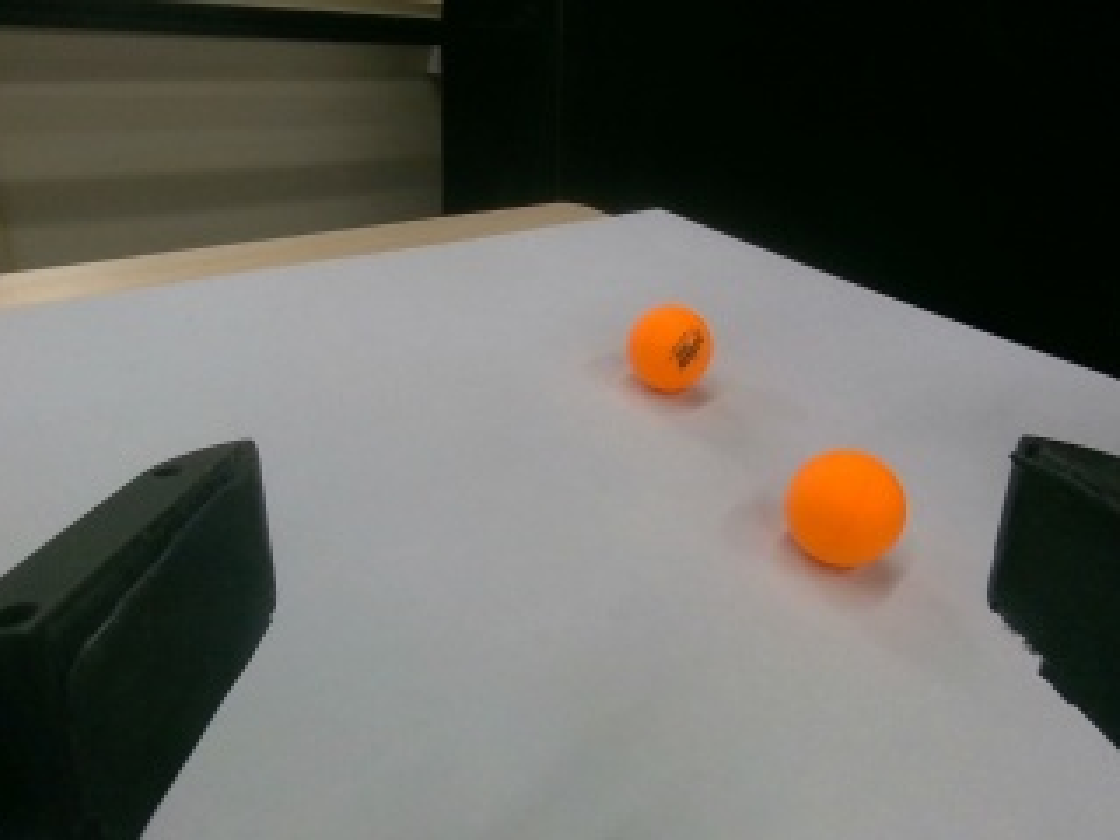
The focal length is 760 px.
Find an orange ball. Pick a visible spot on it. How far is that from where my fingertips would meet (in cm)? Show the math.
Where the fingertips would meet: at (618, 470), depth ≈ 11.4 cm
Orange ball: at (848, 498), depth ≈ 24.9 cm
Forward = object depth − fingertip depth = 24.9 − 11.4 = 13.5 cm
Right of the fingertips ≈ 8.7 cm
Down from the fingertips ≈ 1.8 cm
Straight-line distance = √(forward² + right² + down²) = √(13.5² + 8.7² + 1.8²) = 16.2 cm
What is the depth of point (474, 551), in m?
0.254
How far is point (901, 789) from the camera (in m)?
0.196
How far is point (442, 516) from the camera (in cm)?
26.7
